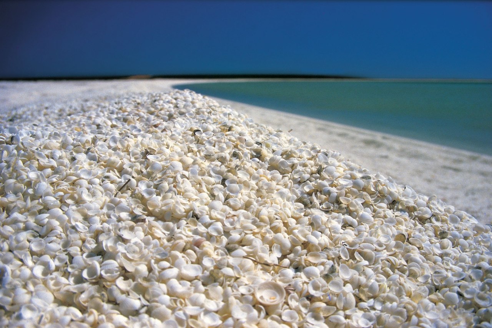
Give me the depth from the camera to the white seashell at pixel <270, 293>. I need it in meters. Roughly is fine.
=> I'd say 0.17 m.
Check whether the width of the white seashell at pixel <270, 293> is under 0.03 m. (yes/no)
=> yes
